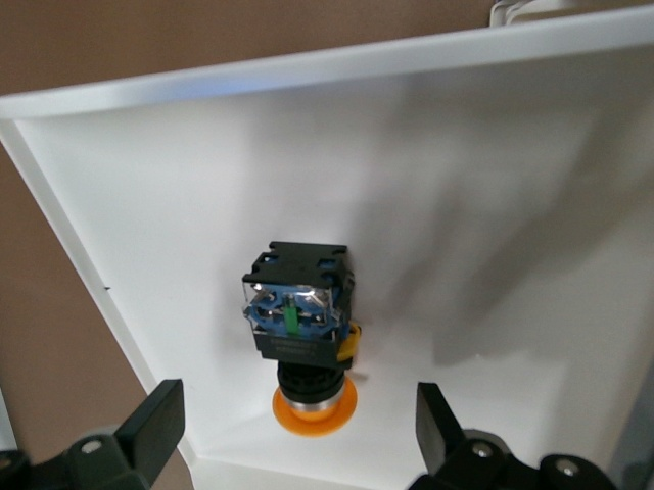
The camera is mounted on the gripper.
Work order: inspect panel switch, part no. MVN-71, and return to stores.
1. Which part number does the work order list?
MVN-71
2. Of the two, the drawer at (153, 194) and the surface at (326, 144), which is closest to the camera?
the surface at (326, 144)
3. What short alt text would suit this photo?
Switch-like part in a white tray
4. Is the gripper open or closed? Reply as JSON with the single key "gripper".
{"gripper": "open"}
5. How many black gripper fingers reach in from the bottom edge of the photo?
Two
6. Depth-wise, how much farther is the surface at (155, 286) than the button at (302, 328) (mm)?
42 mm
